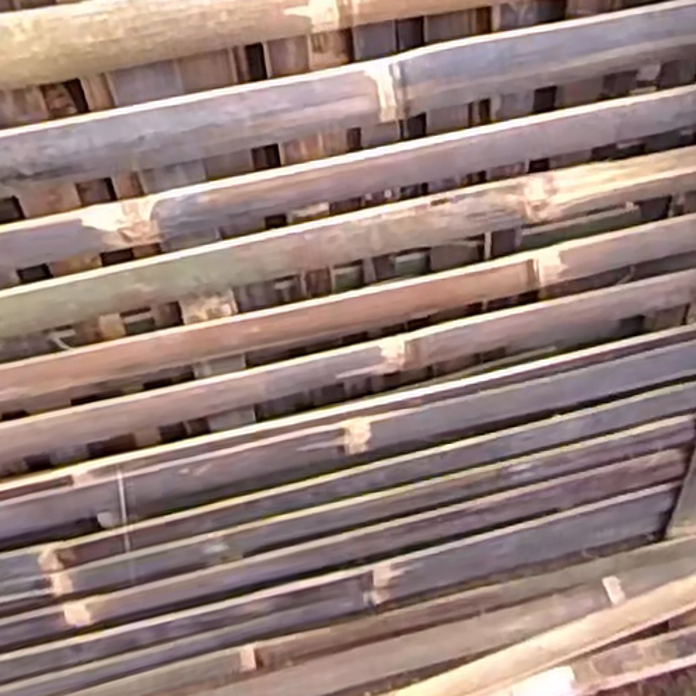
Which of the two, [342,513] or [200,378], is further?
[342,513]

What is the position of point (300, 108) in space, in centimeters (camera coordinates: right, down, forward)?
(-2.3, -11.8, 44.1)

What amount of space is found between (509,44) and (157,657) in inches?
21.25

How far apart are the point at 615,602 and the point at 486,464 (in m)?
0.220

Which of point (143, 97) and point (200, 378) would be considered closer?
point (143, 97)

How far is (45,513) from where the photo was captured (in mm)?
585

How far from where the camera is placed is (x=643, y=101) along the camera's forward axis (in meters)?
0.486

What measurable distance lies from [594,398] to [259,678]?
355 mm

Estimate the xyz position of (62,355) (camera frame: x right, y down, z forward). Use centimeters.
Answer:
(-16.3, 0.2, 54.3)

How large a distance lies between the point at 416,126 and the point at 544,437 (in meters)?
0.256

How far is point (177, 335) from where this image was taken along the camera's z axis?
1.783ft

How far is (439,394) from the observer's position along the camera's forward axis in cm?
62.0

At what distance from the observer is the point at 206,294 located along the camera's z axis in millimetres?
524

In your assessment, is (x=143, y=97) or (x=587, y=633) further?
(x=587, y=633)

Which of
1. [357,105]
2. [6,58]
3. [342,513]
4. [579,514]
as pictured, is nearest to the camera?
[6,58]

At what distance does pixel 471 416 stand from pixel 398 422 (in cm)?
5.3

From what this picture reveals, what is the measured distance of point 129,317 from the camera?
1.878 feet

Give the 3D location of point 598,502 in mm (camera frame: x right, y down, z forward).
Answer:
(206, 123, 750)

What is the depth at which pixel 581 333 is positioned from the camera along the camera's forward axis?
0.682 m

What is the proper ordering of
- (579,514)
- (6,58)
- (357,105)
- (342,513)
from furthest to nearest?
(579,514), (342,513), (357,105), (6,58)

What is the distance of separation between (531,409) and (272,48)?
12.10 inches

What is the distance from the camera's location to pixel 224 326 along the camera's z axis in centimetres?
54.3

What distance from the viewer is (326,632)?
779 millimetres
